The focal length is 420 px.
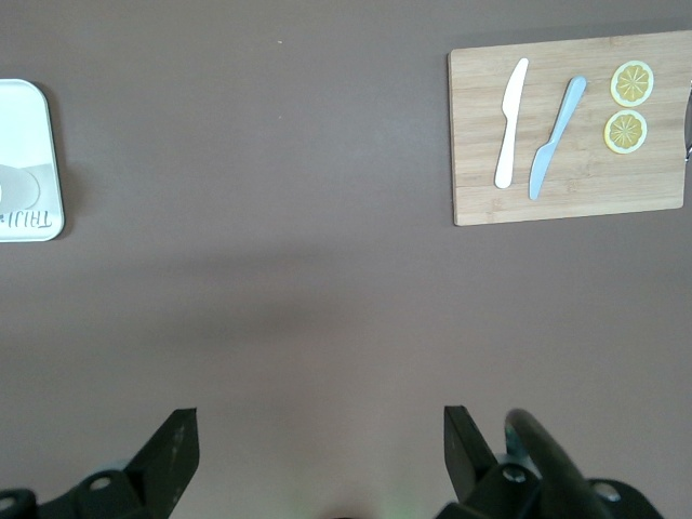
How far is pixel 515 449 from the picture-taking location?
13.0 cm

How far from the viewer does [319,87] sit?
1.896 ft

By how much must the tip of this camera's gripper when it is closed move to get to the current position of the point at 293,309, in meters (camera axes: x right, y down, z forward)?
(-0.072, 0.013, 0.468)

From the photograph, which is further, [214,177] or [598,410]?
[598,410]

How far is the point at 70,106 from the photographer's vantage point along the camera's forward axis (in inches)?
22.65

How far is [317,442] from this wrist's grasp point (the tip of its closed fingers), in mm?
559

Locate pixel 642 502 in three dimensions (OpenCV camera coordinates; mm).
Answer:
(65, 53, 92)

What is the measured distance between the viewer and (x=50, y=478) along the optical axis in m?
0.67

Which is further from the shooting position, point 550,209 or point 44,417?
point 44,417

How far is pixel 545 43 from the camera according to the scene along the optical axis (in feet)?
1.84

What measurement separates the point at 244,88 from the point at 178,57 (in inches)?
3.82

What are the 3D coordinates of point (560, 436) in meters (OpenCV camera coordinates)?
(0.347, 0.286, 0.677)

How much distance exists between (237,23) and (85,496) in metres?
0.60

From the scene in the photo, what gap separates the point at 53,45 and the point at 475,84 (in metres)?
0.57

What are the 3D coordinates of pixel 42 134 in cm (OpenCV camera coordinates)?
(-42.4, -17.6, 57.5)

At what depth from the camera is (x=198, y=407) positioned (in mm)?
656

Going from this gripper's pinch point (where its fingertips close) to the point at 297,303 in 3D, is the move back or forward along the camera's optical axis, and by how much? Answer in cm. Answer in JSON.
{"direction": "forward", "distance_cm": 46.7}

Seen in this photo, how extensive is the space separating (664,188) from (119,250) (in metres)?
0.80

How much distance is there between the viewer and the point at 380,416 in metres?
0.67

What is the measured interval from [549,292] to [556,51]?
1.120 ft

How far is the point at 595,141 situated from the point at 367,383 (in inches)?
19.15

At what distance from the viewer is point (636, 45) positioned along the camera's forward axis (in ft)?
1.86

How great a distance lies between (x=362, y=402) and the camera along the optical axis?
25.99 inches

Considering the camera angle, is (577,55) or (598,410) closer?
(577,55)

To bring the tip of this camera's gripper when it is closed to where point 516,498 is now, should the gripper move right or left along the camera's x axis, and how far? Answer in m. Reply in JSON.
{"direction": "right", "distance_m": 0.049}
